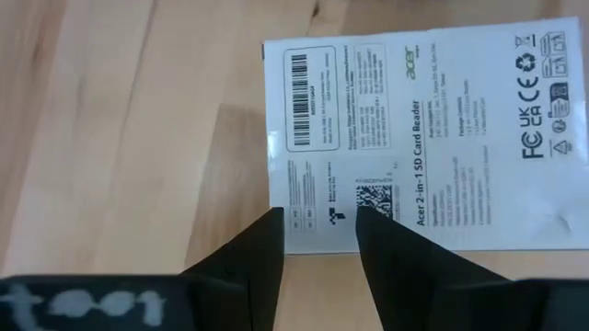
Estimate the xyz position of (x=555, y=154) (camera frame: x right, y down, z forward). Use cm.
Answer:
(9.5, -0.5, 10.8)

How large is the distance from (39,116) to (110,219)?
0.198 ft

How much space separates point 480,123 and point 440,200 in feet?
0.107

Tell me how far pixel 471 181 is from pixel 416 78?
1.73 inches

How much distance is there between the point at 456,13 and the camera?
0.122 metres

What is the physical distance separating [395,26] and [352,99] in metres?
0.039

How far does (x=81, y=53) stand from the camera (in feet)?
0.450

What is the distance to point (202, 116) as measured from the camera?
13.0 cm

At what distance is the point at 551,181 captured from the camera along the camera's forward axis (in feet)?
0.355

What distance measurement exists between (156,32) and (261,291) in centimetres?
12.4

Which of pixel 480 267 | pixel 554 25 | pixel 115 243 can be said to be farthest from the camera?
pixel 115 243

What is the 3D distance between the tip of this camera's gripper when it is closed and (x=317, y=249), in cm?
1.4

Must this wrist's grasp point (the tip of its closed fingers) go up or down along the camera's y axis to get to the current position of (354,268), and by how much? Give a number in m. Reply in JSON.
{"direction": "down", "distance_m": 0.022}

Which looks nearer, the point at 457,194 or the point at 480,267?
the point at 480,267

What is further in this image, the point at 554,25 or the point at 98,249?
the point at 98,249

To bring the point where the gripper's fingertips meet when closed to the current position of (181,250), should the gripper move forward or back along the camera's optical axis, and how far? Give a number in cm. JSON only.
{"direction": "forward", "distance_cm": 1.9}

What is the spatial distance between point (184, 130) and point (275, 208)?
0.059m

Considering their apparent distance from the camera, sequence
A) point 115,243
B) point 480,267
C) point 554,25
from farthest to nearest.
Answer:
point 115,243, point 554,25, point 480,267

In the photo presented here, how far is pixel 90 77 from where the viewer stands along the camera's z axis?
13.6cm

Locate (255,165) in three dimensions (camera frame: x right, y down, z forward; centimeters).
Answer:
(-1.8, -0.1, 12.7)

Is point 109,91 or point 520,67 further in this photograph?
point 109,91

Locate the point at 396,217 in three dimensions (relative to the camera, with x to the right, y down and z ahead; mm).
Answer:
(38, 19, 114)

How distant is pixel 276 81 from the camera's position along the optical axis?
11.7 centimetres

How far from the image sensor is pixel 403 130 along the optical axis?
113mm

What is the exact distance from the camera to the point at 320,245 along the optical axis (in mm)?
115

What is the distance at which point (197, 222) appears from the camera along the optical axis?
0.423 ft

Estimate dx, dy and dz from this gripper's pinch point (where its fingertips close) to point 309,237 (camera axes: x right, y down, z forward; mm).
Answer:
(-5, 8, 6)
